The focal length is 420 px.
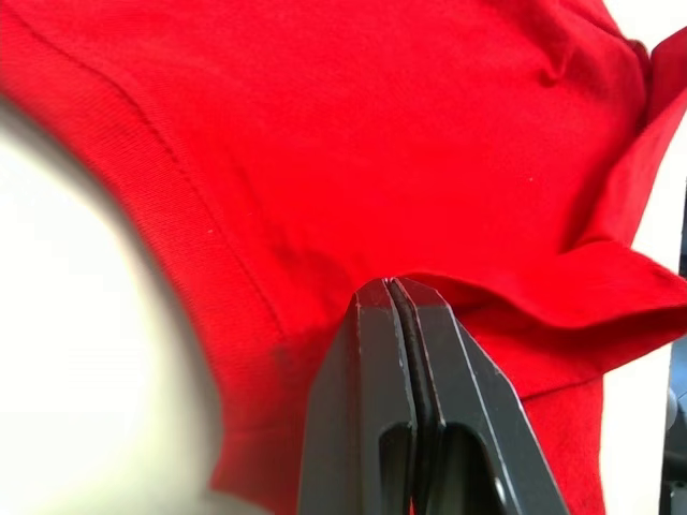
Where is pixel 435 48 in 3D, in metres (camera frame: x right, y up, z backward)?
(0.033, 0.075, -0.151)

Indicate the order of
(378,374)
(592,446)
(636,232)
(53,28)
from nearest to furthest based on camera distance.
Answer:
(378,374), (53,28), (592,446), (636,232)

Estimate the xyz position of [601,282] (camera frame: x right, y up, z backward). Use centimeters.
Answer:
(7.5, -0.8, -12.2)

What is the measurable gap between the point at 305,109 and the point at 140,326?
70mm

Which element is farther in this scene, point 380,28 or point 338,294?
point 380,28

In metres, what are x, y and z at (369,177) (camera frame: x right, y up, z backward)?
(0.007, 0.023, -0.121)

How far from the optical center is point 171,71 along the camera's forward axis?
0.10 meters

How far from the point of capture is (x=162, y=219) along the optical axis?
8.7 centimetres

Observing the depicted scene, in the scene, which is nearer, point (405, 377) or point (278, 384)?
point (405, 377)

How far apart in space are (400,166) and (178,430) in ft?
0.30

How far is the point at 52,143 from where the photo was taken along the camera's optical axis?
8.4 centimetres

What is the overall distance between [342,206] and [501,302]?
0.05 m

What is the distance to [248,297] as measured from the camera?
0.294 feet

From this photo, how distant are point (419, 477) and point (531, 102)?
0.16m

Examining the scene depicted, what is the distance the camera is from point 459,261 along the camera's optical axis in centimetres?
12.7

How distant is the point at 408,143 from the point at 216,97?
6.1 centimetres

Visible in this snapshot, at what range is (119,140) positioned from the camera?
0.282 ft

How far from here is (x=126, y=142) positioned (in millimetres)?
86

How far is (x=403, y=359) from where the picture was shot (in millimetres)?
64

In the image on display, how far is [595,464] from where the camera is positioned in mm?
121

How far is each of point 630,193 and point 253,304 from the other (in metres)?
0.16

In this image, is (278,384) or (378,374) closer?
(378,374)

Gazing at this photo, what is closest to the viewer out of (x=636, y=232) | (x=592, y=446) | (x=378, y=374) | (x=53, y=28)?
(x=378, y=374)
